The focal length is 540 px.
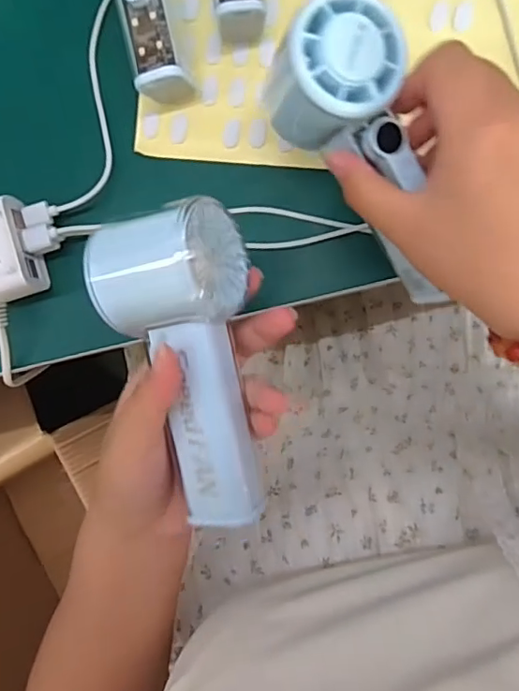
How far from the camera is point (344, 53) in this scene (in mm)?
242

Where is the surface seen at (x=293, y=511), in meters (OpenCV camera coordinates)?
(0.025, 0.121, 0.396)

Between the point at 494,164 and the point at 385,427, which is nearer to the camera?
the point at 494,164

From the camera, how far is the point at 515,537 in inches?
11.71

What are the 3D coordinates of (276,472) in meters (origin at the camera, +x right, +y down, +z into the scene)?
(0.014, 0.101, 0.429)

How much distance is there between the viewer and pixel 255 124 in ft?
1.10

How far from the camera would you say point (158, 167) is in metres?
0.35

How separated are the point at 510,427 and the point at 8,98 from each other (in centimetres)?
44.1

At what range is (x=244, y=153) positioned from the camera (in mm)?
340

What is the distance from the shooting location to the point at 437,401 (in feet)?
1.45

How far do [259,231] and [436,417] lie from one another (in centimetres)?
20.8

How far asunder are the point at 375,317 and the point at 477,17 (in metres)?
0.24

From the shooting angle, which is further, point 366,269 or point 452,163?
point 366,269

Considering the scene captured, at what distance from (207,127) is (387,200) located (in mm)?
147

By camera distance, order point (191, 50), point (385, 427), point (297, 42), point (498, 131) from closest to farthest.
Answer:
1. point (498, 131)
2. point (297, 42)
3. point (191, 50)
4. point (385, 427)

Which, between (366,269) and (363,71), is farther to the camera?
(366,269)

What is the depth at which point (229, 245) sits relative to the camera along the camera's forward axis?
0.845 feet

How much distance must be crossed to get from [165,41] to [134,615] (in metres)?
0.33

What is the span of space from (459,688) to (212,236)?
217 mm

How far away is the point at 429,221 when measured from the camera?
0.24m

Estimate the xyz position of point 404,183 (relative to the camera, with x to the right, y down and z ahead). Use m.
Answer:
(0.071, -0.079, 0.264)

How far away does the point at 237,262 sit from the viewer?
0.26m

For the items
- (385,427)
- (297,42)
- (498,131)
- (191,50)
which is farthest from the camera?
(385,427)
